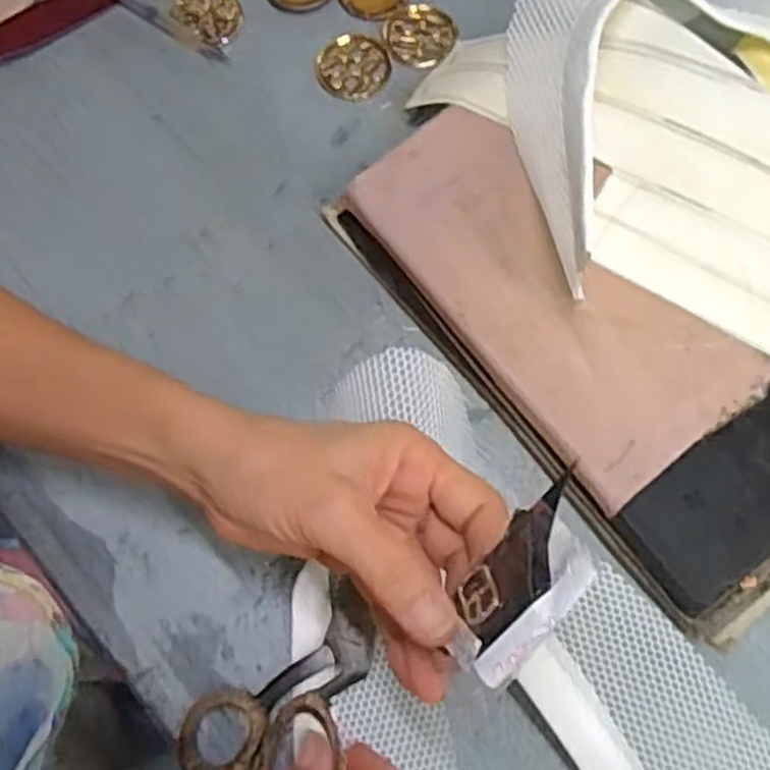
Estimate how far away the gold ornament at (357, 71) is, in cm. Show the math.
Endpoints: (314, 67), (391, 67)
Real span ~ 4.9 cm
Span in the image = 391 - 314 = 77 px
Focal length ~ 800 px
Depth = focal length * real span / span in the image = 800 * 4.9 / 77 = 50.9 cm
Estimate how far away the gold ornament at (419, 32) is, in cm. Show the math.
Endpoints: (381, 34), (458, 34)
Real span ~ 4.9 cm
Span in the image = 458 - 381 = 77 px
Depth = focal length * real span / span in the image = 800 * 4.9 / 77 = 50.9 cm
